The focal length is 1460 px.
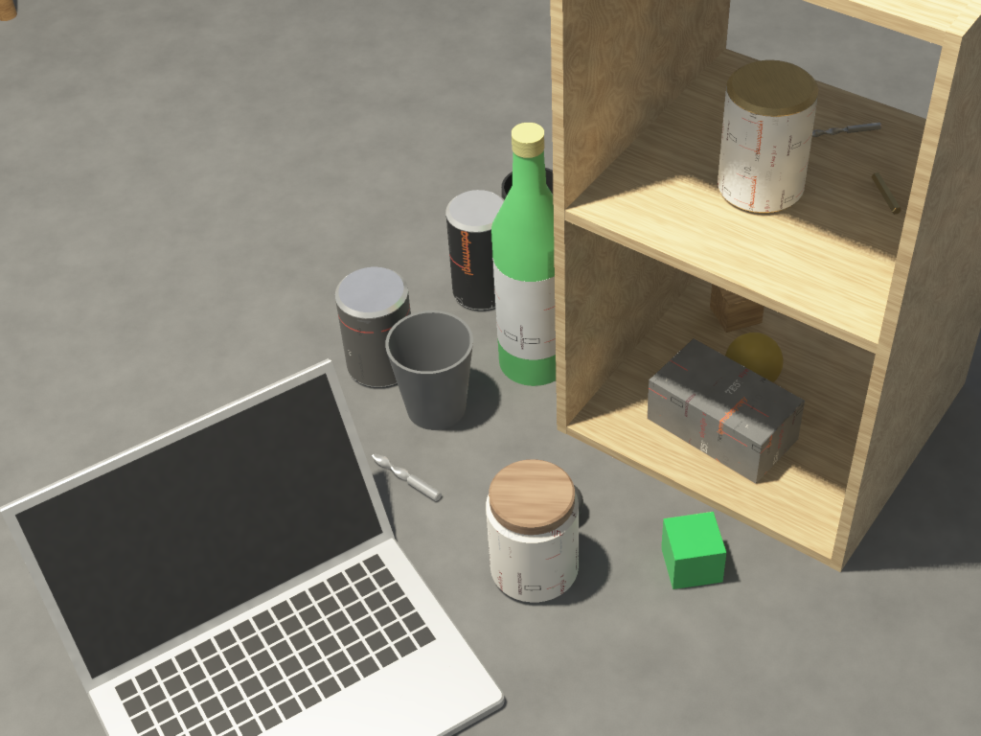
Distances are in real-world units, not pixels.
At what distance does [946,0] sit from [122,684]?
2.870 feet

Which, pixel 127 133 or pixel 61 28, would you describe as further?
pixel 61 28

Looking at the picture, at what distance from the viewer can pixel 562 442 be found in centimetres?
147.1

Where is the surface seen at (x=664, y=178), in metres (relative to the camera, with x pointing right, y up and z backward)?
(0.153, 0.166, -1.284)

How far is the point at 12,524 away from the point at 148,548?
11.8 centimetres

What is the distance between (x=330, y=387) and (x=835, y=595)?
0.50 metres

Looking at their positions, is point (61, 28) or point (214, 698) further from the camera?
point (61, 28)

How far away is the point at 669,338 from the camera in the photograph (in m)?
1.55

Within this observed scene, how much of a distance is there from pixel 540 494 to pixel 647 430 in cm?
22.0

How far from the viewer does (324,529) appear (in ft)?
4.43

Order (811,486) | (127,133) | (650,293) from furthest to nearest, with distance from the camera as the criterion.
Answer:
1. (127,133)
2. (650,293)
3. (811,486)

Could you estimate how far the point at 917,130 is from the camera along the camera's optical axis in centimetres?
131.4

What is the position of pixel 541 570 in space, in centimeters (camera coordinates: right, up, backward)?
(4.6, -18.0, -130.0)

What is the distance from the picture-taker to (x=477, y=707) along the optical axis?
1257 mm

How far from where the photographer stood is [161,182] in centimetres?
177.8

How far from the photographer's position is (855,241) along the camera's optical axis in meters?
1.22

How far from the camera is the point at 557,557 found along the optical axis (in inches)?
50.92
